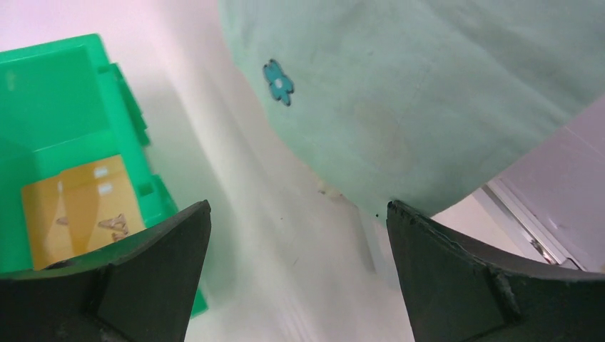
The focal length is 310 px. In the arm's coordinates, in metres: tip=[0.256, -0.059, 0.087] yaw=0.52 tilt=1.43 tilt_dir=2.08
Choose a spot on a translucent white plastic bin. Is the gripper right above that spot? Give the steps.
Translucent white plastic bin: pixel (292, 285)
Going straight down, the gripper lands at: (287, 252)
Gap right in the image ~ 0.004 m
Gap up in the image ~ -0.022 m
Image right, in the arm's axes = (cos(yaw), sin(yaw)) = (cos(0.52), sin(0.52)) = (0.868, 0.497)
Image up, in the arm's axes = (-sin(yaw), cos(yaw)) = (-0.497, 0.868)
Move = gap right * image right + gap up * image up = 0.004 * (0.868, 0.497) + (-0.022) * (-0.497, 0.868) = (0.014, -0.017) m
New position = tip + move = (0.256, -0.059) + (0.014, -0.017) = (0.270, -0.076) m
Distance to move = sqrt(0.014**2 + (-0.017)**2) = 0.022 m
Lined up (within 0.02 m)? 0.022 >= 0.02, so no
